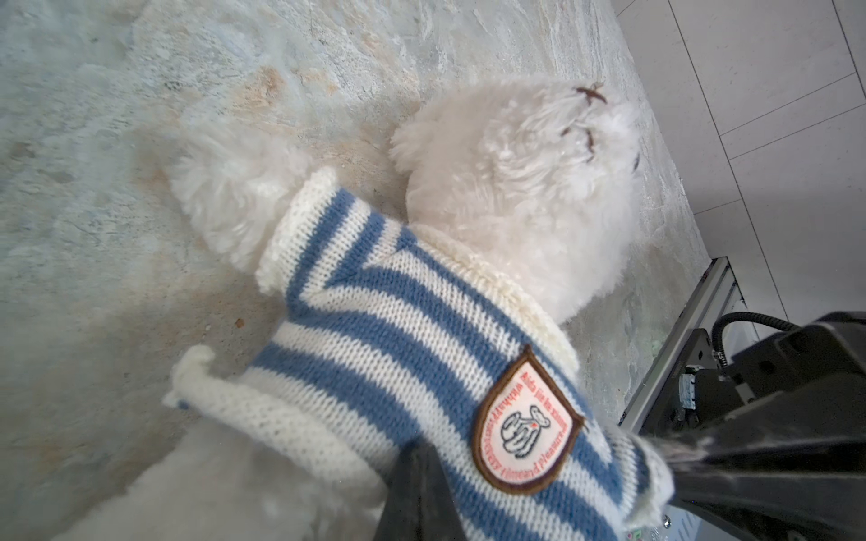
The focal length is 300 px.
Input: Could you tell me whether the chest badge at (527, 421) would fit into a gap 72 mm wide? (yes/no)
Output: yes
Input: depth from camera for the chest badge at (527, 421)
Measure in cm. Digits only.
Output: 9.4
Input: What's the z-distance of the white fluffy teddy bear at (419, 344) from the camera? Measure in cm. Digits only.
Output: 9.2
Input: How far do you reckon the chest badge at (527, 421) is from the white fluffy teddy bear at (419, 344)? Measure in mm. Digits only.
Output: 41
